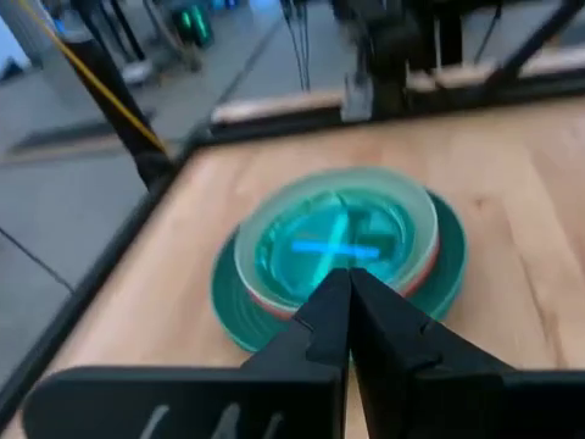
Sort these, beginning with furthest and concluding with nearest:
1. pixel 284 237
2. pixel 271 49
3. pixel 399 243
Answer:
pixel 271 49, pixel 284 237, pixel 399 243

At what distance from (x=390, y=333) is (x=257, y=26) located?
18.829 ft

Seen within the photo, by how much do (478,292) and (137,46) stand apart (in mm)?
5260

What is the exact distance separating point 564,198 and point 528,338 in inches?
7.77

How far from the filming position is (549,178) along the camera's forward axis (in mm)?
455

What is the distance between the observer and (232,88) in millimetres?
3724

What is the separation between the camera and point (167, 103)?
388.9cm

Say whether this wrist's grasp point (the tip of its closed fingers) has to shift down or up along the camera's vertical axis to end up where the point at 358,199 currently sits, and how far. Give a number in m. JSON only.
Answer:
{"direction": "up", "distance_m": 0.042}

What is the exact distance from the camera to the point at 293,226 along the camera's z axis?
1.423 feet

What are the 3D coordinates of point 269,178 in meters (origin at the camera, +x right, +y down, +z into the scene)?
(-0.034, -0.064, 0.620)

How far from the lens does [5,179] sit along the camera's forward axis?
3.441m

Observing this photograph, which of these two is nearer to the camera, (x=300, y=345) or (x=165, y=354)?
(x=300, y=345)

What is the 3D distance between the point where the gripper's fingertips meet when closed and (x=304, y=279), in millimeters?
274

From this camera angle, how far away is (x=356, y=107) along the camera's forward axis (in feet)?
2.242

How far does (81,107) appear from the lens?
4.511m

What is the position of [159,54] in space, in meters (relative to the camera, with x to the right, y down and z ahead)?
(-1.612, -2.001, 4.860)

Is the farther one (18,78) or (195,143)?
(18,78)

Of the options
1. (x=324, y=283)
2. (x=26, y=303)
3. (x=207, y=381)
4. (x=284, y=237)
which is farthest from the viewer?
(x=26, y=303)

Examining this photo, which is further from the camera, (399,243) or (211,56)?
(211,56)

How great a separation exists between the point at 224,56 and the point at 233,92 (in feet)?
4.278

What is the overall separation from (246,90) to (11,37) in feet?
13.985

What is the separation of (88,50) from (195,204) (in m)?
0.976

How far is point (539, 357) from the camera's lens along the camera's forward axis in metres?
0.302

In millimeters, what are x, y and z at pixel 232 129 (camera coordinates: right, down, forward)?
(-114, -171, 761)

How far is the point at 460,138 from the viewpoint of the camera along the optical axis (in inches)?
22.42

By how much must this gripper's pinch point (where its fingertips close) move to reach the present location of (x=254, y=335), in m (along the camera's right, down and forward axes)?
(-0.049, 0.081, 0.236)

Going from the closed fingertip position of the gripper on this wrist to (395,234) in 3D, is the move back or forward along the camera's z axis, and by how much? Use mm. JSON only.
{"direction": "forward", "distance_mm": 268}
